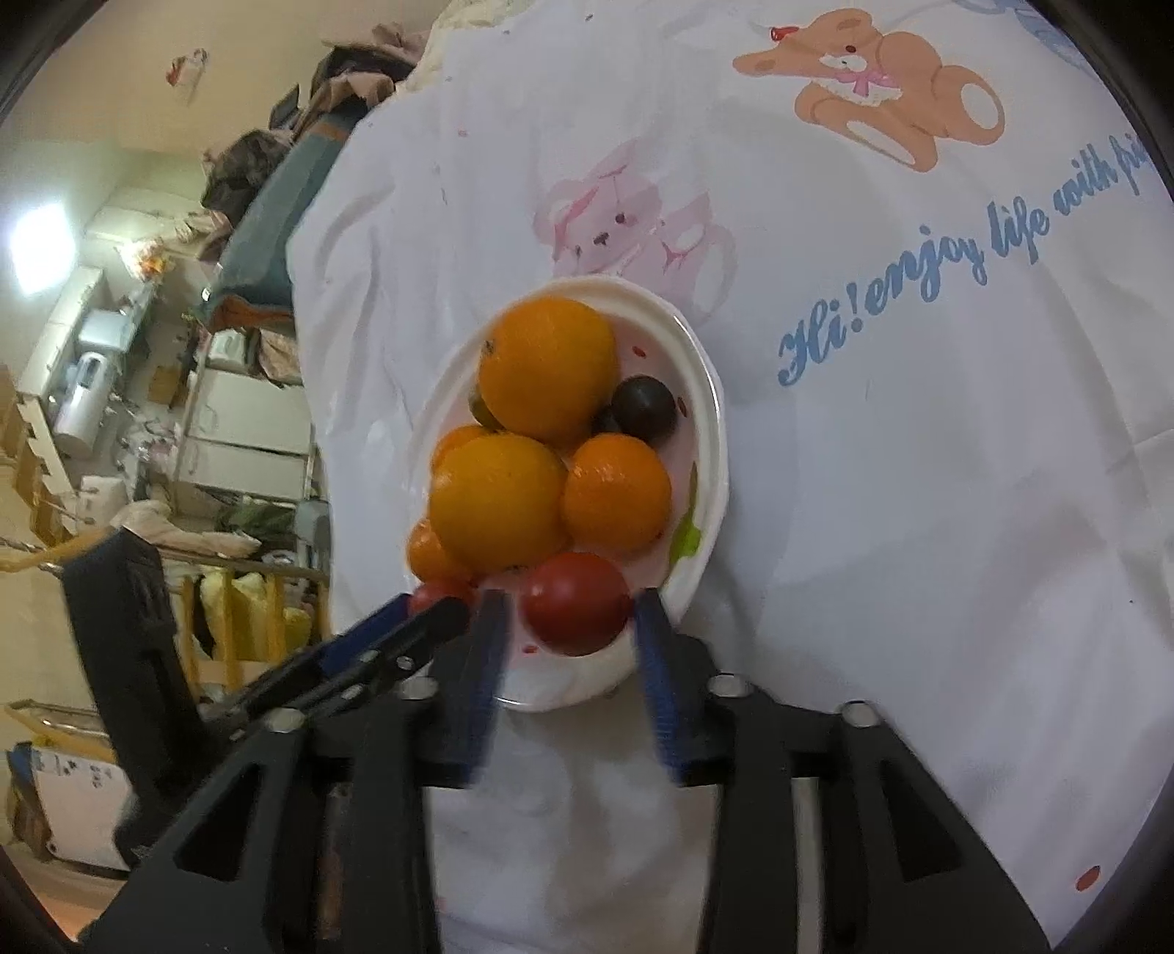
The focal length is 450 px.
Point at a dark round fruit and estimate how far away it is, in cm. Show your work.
Location: (642, 402)
Edges: (613, 394), (675, 422)
Span in the image = √((675 - 613)² + (422 - 394)²) = 68 px
Actual span ≈ 2.6 cm
Depth = focal length × actual span / span in the image = 450 × 2.6 / 68 = 17.2 cm
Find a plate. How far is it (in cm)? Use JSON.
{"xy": [654, 339], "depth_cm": 17.2}
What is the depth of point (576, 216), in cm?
22.2
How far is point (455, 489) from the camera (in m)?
0.174
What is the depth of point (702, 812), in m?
0.130
